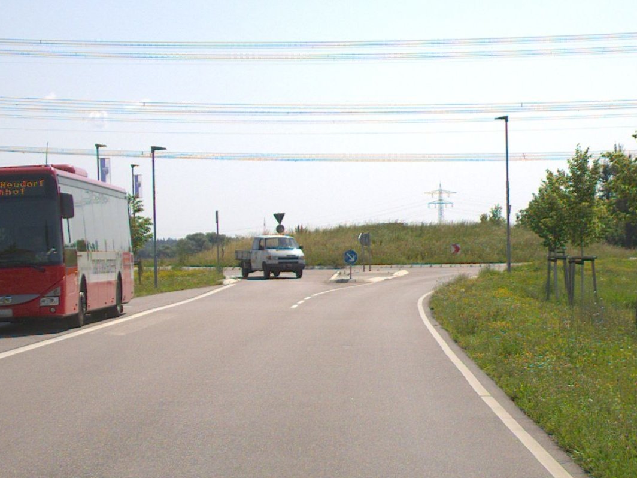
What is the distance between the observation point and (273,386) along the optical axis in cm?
2191

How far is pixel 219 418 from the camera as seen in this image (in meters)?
17.7

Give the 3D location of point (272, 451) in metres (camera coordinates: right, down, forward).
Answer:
(-0.33, 1.55, 15.06)

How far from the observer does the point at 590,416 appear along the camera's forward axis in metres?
16.8

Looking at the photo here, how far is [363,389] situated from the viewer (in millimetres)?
21343

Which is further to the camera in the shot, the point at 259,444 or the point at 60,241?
the point at 60,241

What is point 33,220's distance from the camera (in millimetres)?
37082

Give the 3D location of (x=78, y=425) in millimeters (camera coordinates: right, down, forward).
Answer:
(-2003, 1547, 17167)

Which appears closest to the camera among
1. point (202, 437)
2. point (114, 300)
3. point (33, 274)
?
point (202, 437)

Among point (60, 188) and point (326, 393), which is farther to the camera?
point (60, 188)

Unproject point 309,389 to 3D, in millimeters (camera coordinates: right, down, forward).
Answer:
(-99, 1554, 21274)

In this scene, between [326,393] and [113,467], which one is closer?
[113,467]

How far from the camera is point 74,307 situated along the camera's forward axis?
37032mm

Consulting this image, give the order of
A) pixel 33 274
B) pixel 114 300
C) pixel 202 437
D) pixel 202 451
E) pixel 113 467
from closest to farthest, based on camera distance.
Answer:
pixel 113 467 → pixel 202 451 → pixel 202 437 → pixel 33 274 → pixel 114 300

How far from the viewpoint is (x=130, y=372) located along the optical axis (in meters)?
24.2

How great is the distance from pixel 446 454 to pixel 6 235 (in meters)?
24.7

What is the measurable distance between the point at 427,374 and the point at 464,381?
3.49 ft

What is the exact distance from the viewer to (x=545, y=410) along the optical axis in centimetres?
1874

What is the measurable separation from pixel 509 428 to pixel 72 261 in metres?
20.8

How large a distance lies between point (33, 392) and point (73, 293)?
52.9 ft

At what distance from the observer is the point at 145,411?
61.0 feet

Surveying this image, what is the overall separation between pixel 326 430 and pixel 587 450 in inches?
97.7

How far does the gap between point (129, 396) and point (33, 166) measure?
58.2 ft
